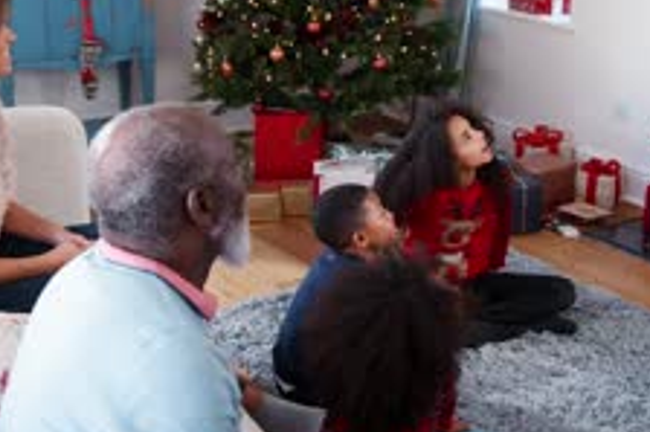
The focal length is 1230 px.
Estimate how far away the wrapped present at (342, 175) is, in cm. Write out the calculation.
Endpoints: (315, 177), (379, 168)
Physical size ≈ 23.1 cm
Size in the image = √((379 − 315)² + (177 − 168)²) = 65 px
Distance = focal length × physical size / size in the image = 1230 × 23.1 / 65 = 437.1 cm
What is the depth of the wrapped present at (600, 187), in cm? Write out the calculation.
Endpoints: (600, 156), (600, 207)
Physical size ≈ 19.9 cm
Size in the image = 207 − 156 = 51 px
Distance = focal length × physical size / size in the image = 1230 × 19.9 / 51 = 479.9 cm
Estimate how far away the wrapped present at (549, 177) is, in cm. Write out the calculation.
Endpoints: (516, 162), (576, 162)
Physical size ≈ 23.3 cm
Size in the image = 576 − 516 = 60 px
Distance = focal length × physical size / size in the image = 1230 × 23.3 / 60 = 477.6 cm
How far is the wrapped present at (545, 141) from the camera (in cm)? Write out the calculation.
Endpoints: (511, 142), (569, 138)
Physical size ≈ 23.5 cm
Size in the image = √((569 − 511)² + (142 − 138)²) = 58 px
Distance = focal length × physical size / size in the image = 1230 × 23.5 / 58 = 498.4 cm
